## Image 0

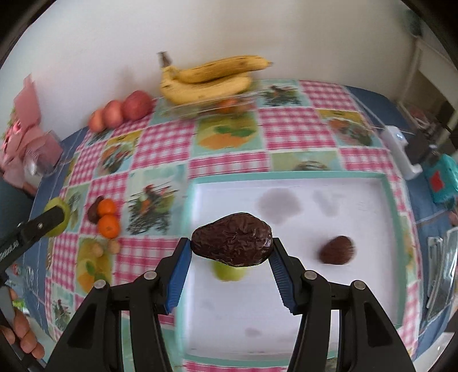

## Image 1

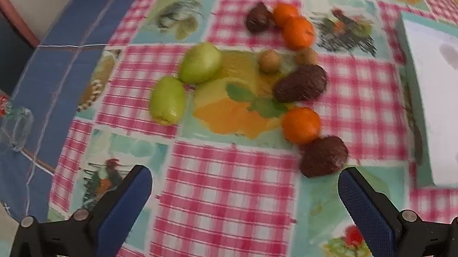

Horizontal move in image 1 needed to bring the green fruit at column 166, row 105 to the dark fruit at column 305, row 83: right.
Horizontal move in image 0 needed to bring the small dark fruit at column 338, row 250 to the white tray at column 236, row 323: left.
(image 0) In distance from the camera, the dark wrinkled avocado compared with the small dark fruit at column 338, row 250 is closer.
